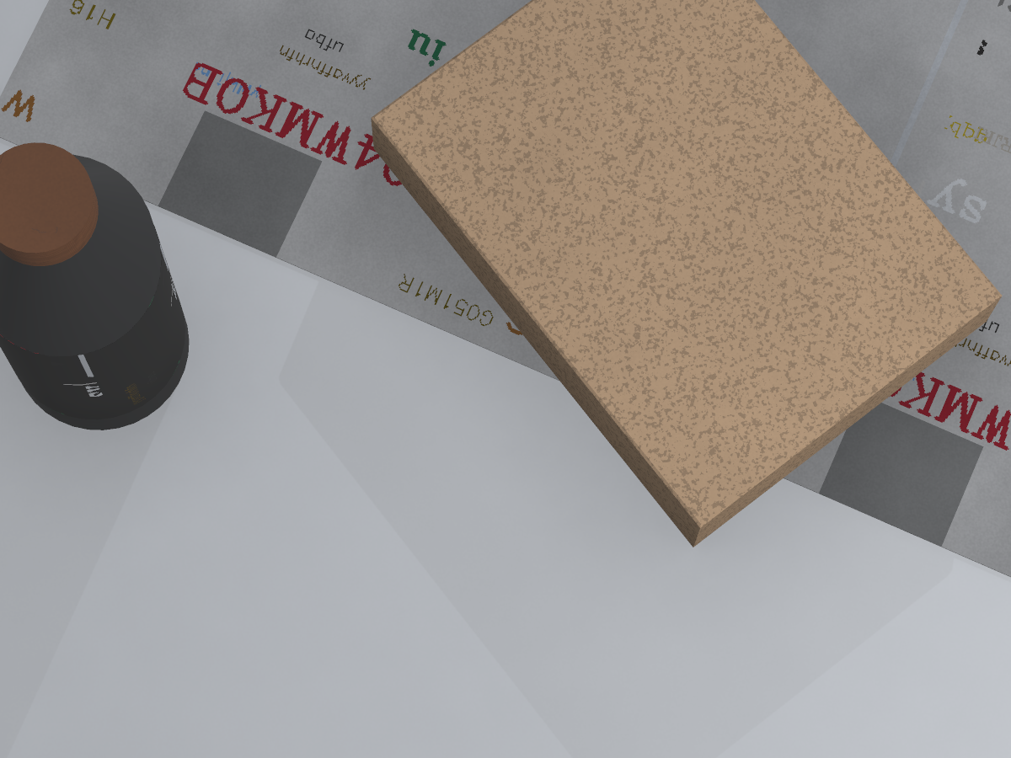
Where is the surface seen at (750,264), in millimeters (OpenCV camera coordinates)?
(73, -34, 980)

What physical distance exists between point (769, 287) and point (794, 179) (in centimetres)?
3.5

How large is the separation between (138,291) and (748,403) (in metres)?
0.19

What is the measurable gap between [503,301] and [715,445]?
83 millimetres

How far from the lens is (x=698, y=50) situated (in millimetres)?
995

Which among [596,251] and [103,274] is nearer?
[103,274]

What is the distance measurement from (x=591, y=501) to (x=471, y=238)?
8.9 cm

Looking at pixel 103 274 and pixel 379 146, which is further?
pixel 379 146

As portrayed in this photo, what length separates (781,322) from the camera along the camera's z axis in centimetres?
97.5

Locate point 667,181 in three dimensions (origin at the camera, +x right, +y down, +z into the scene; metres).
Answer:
(0.049, -0.059, 0.985)

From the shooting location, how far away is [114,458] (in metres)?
1.00

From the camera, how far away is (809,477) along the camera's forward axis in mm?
998

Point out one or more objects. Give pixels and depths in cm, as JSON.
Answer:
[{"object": "box", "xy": [684, 235], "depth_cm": 98.1}]

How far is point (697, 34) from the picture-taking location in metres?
1.00

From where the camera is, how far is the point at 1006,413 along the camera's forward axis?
39.50 inches

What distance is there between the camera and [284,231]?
1014mm

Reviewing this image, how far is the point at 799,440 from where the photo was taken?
96.7cm
